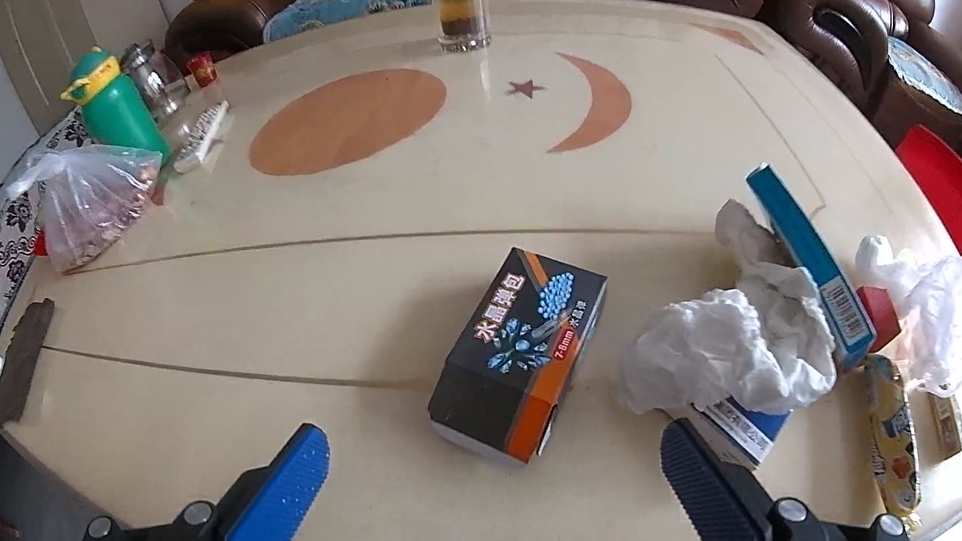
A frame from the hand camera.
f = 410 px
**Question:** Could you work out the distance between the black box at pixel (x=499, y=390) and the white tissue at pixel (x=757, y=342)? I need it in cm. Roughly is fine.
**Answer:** 10 cm

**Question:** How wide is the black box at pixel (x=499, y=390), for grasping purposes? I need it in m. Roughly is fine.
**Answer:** 0.05 m

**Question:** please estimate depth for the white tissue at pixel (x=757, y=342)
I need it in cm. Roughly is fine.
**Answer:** 13 cm

